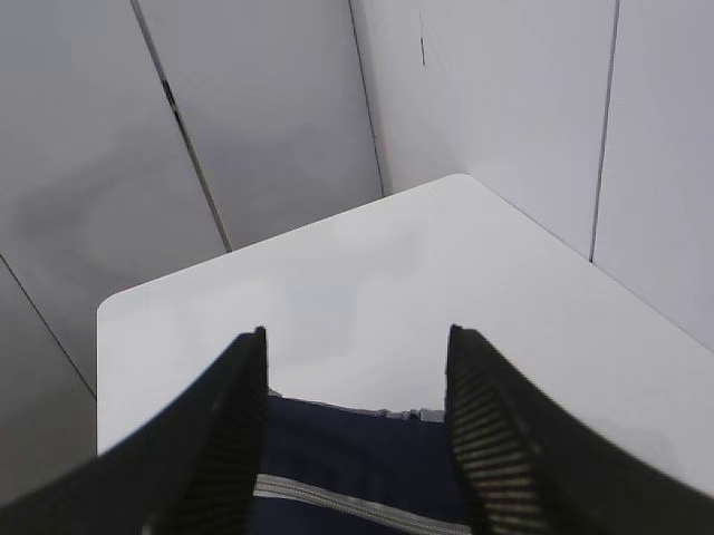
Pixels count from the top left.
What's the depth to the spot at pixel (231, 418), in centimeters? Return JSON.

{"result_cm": 9}

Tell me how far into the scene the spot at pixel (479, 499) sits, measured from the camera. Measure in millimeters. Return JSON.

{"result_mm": 97}

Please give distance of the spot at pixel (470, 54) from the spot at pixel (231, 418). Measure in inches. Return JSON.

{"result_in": 30}

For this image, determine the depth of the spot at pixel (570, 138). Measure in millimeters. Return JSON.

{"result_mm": 632}

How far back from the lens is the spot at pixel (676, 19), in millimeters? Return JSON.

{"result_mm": 450}

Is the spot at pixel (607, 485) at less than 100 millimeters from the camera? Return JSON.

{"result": true}

